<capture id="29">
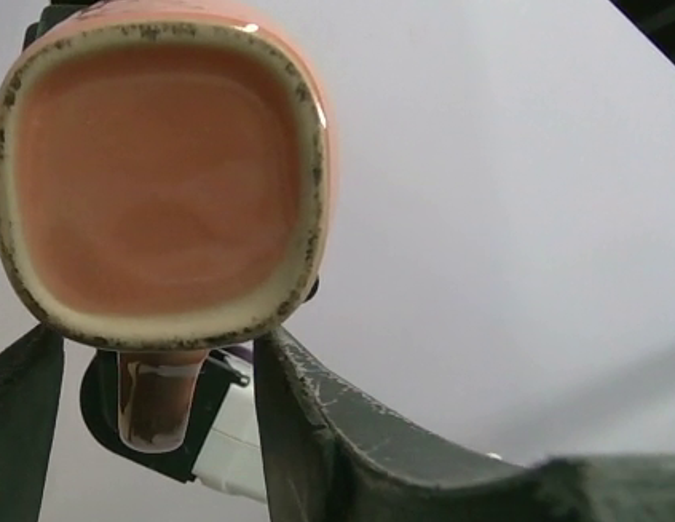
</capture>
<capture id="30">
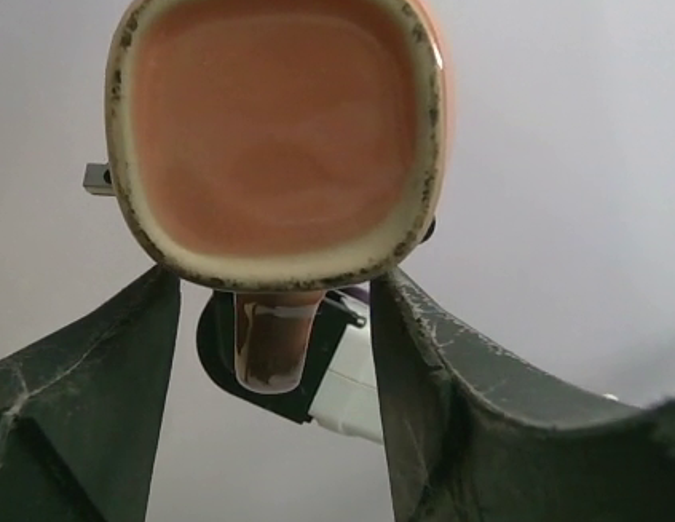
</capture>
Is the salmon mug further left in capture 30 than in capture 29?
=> no
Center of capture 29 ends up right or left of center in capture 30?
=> right
